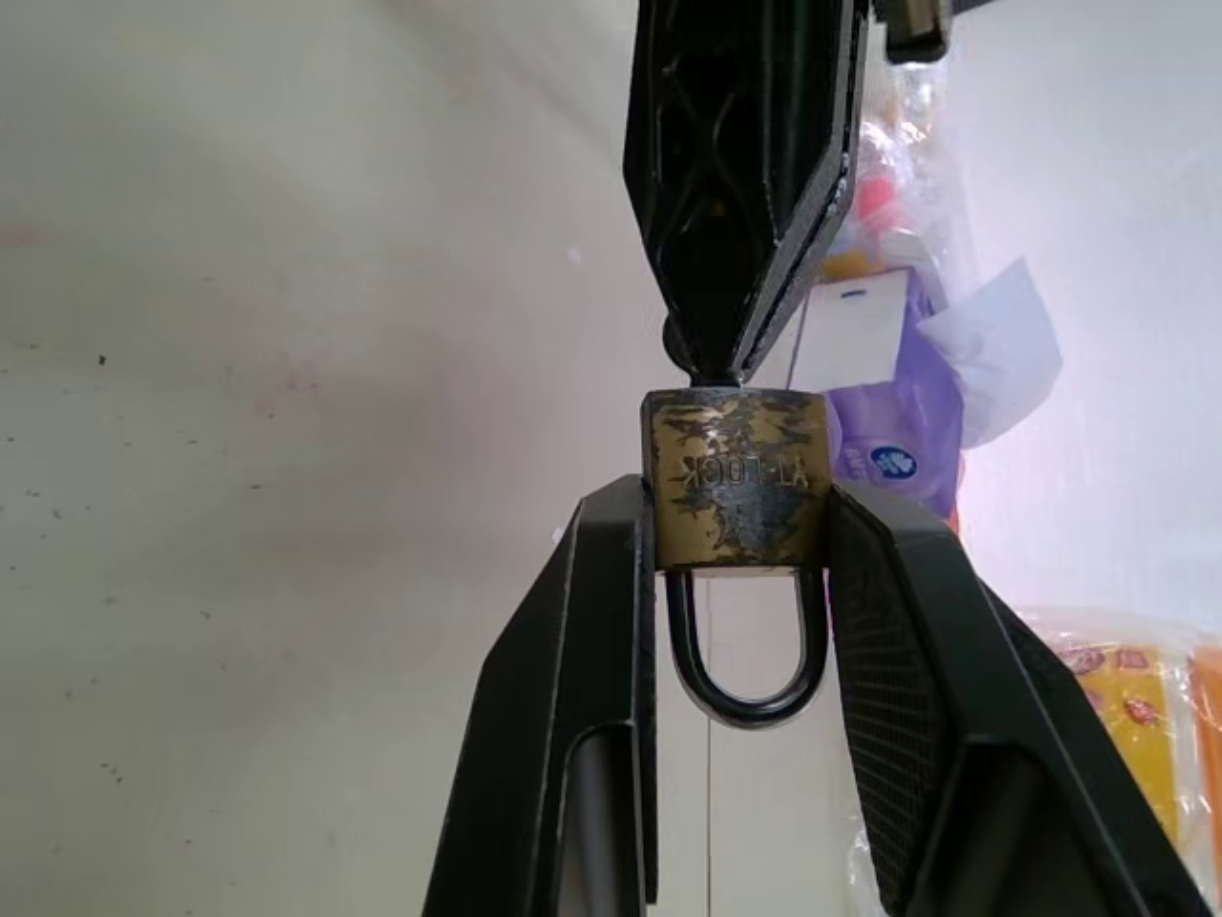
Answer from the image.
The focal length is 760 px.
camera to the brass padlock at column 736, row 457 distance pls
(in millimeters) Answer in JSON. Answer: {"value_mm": 97}
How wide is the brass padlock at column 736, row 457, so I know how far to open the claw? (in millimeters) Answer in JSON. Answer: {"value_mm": 23}
